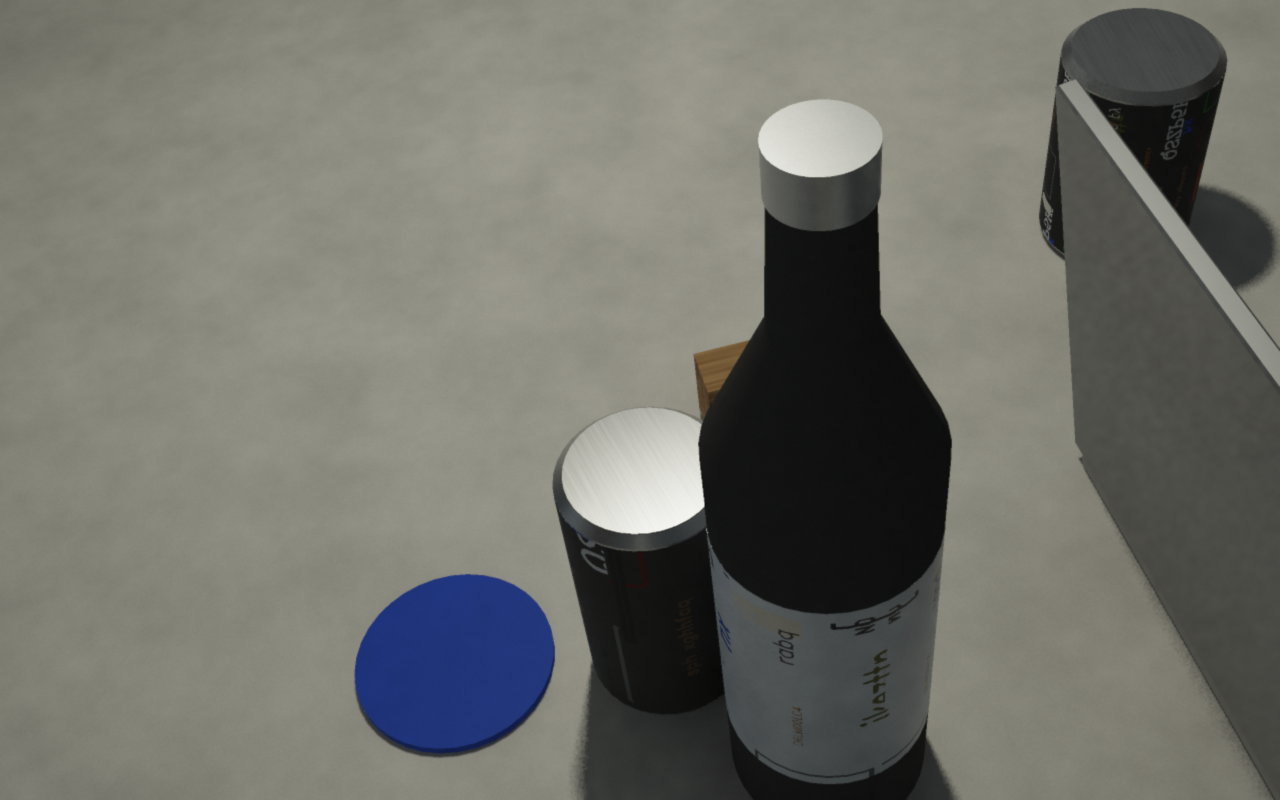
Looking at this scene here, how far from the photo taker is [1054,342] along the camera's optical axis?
2.314ft

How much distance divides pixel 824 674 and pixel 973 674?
0.484 feet

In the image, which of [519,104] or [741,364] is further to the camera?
[519,104]

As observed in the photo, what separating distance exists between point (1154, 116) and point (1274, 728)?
0.284 metres

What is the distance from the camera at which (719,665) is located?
57.3cm

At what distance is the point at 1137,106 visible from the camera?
65.4 centimetres

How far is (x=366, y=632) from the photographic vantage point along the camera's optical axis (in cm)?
62.8

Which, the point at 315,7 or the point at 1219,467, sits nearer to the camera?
the point at 1219,467

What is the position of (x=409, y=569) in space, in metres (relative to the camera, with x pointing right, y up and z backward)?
(-0.104, -0.076, -0.654)

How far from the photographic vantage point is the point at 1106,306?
0.532 meters

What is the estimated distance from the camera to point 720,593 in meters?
0.472

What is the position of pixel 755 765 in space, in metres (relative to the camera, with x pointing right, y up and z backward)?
(0.043, -0.135, -0.537)

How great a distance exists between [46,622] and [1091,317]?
470 millimetres

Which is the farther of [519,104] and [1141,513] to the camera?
[519,104]

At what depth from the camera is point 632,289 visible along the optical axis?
29.93 inches

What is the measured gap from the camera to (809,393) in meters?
0.394

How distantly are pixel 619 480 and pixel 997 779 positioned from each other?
7.50 inches
